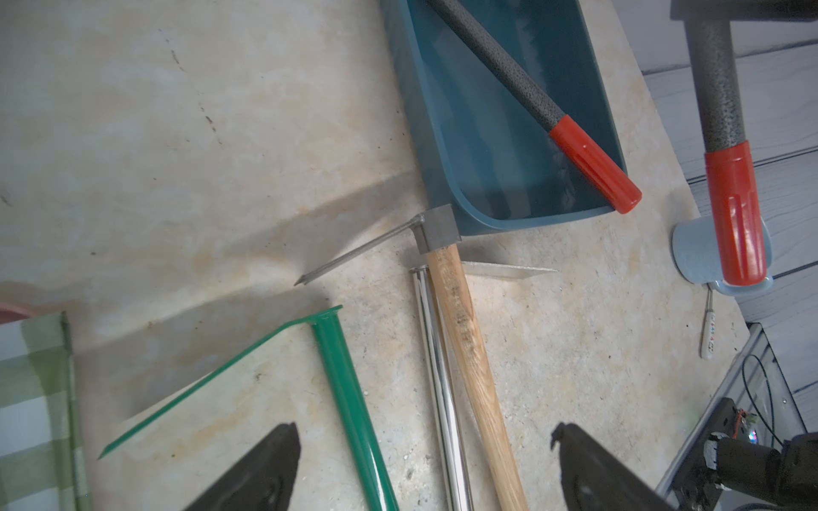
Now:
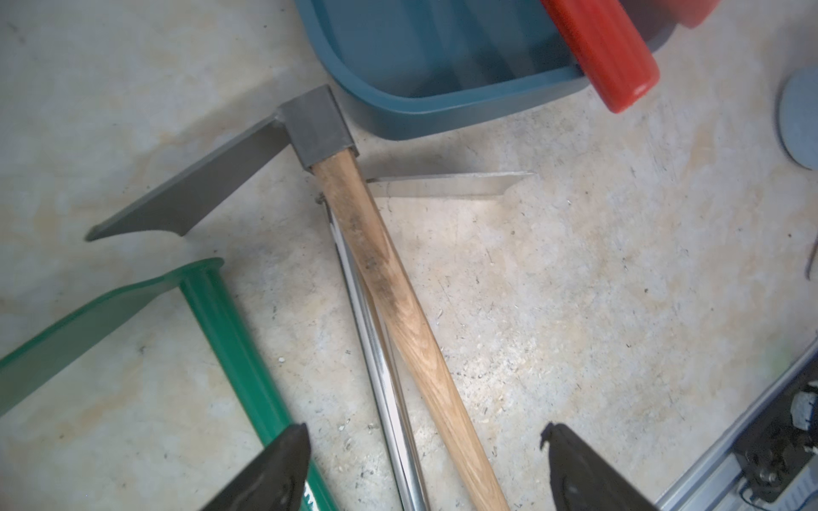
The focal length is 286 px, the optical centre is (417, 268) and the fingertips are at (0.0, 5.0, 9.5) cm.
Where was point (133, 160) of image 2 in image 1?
[277, 223]
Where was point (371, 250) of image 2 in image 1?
[463, 310]
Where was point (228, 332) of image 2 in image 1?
[343, 364]
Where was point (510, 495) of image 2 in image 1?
out of view
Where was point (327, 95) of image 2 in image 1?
[451, 209]
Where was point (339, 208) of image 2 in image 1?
[446, 280]
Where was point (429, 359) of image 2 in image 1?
[490, 394]
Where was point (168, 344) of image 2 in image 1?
[280, 373]
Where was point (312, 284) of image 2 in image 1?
[393, 332]
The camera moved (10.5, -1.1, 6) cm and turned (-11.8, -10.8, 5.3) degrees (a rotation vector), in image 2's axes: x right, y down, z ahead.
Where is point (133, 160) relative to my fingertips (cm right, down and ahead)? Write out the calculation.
Match in image 1: (277, 223)
Lens distortion: small
Corrected for the turn = (277, 223) rotated by (11.8, 10.8, -5.3) degrees = (328, 176)
Disparity in x = 328 - 133 = 195 px
Pixels from centre = 328 - 417 = -89 px
Depth = (focal length * move right - pixels from centre * move ahead) / disparity = (286 * 10.5 - (-89) * 6) / 195 = (3003 - (-534)) / 195 = 3537 / 195 = 18.1 cm
Right of the camera ≈ -18.1 cm
Down from the camera ≈ -6.5 cm
From the fingertips = (right, down, depth) - fingertips = (-18.1, -6.5, 18.1) - (0.0, 5.0, 9.5) = (-18.1, -11.5, 8.6) cm
Would the fingertips close on that exact spot? no
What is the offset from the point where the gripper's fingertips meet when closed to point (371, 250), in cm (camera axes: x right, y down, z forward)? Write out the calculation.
Match in image 1: (463, 310)
Lens distortion: small
Corrected for the turn = (463, 310) rotated by (11.8, 10.8, -5.3) degrees = (521, 244)
Disparity in x = 521 - 371 = 150 px
Pixels from centre = 521 - 417 = 104 px
Depth = (focal length * move right - pixels from centre * move ahead) / disparity = (286 * 10.5 - 104 * 6) / 150 = (3003 - 624) / 150 = 2379 / 150 = 15.9 cm
Right of the camera = (x - centre x) * depth / focal length = (371 - 417) * 15.9 / 286 = -2.6 cm
Down from the camera = (y - centre y) * depth / focal length = (250 - 268) * 15.9 / 286 = -1.0 cm
From the fingertips = (right, down, depth) - fingertips = (-2.6, -1.0, 15.9) - (0.0, 5.0, 9.5) = (-2.6, -6.0, 6.4) cm
Would the fingertips close on that exact spot? no
